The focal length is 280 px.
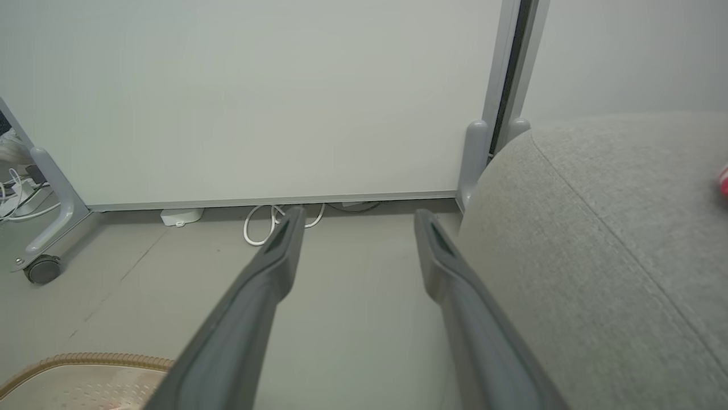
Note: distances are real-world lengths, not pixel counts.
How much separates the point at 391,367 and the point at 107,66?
0.712 metres

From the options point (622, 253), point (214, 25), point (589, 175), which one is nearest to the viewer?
point (622, 253)

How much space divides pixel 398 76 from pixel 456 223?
0.360 m

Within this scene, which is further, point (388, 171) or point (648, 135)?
point (388, 171)

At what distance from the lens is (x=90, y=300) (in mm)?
540

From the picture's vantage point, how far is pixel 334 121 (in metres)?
0.538

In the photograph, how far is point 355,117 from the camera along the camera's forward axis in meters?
0.533

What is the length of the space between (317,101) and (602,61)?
506 mm

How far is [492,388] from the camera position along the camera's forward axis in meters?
0.053

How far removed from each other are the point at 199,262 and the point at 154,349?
0.194 meters

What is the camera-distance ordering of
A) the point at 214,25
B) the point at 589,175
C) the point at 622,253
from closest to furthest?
the point at 622,253 < the point at 589,175 < the point at 214,25

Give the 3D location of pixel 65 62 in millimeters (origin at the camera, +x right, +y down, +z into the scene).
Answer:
(-543, -260, 476)

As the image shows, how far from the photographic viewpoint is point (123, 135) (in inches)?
22.18

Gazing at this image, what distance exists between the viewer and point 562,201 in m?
0.191

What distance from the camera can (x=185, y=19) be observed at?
43.8cm

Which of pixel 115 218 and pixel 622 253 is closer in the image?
pixel 622 253

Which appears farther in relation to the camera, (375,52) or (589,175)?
(375,52)

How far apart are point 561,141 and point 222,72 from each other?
20.60 inches

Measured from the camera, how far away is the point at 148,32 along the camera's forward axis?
0.449 m

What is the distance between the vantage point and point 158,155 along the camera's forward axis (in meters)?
0.591

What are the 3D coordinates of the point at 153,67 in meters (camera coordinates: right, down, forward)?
(-0.371, -0.245, 0.482)

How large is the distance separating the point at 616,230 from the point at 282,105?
0.513 m

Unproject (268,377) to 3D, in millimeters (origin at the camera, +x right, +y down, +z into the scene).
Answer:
(-140, 262, 416)
